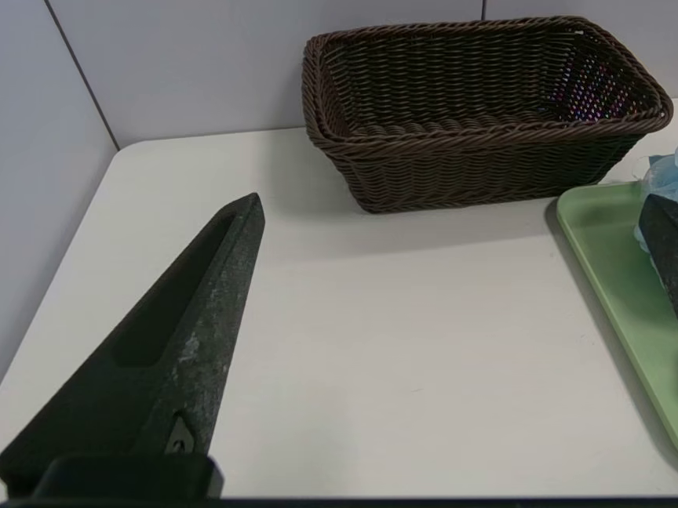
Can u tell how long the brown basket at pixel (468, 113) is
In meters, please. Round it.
About 0.29 m.

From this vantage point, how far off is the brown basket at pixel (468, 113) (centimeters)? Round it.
About 57 cm.

